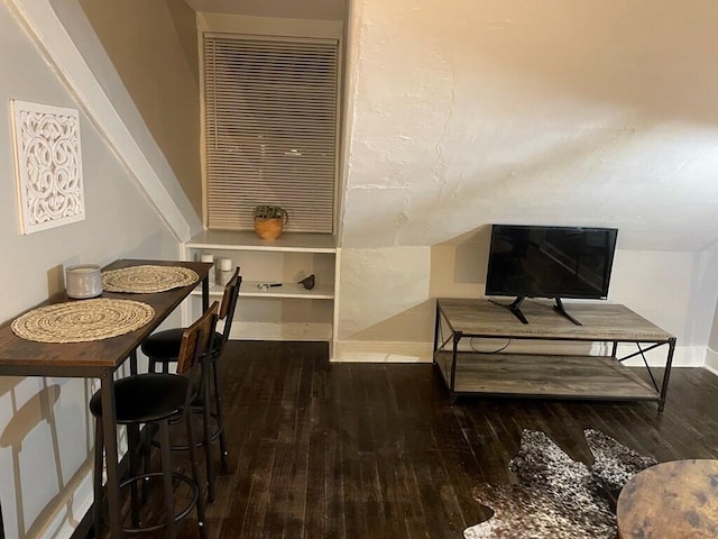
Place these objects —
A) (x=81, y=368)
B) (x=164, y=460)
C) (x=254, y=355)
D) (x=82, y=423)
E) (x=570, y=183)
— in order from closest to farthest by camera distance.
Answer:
(x=81, y=368), (x=164, y=460), (x=82, y=423), (x=570, y=183), (x=254, y=355)

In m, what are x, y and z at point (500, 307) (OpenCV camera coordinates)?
(0.95, 0.25, 3.69)

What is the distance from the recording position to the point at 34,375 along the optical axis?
4.93 feet

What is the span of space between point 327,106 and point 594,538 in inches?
124

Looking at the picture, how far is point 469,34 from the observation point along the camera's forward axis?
210 cm

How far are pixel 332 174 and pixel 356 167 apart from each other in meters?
1.35

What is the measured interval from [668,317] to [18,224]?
4053mm

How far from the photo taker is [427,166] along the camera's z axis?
2855 millimetres

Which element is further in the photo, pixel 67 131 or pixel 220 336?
pixel 220 336

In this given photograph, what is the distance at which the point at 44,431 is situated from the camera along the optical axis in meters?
1.99

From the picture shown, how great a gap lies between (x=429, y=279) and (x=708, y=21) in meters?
2.18

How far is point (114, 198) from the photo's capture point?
2518 mm

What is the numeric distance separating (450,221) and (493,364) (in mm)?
1044

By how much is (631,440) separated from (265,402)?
6.84ft

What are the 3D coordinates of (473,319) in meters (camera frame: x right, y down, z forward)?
(0.72, 0.31, 3.44)

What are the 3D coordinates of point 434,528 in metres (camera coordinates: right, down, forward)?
(0.31, 1.07, 2.28)

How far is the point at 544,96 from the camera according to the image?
95.0 inches

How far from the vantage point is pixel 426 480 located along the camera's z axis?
2609mm

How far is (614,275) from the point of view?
3895 mm

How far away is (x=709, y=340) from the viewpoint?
408 cm

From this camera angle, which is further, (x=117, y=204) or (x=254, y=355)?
(x=254, y=355)

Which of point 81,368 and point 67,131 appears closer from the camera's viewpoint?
point 81,368

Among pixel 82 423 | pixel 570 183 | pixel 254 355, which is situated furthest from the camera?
pixel 254 355
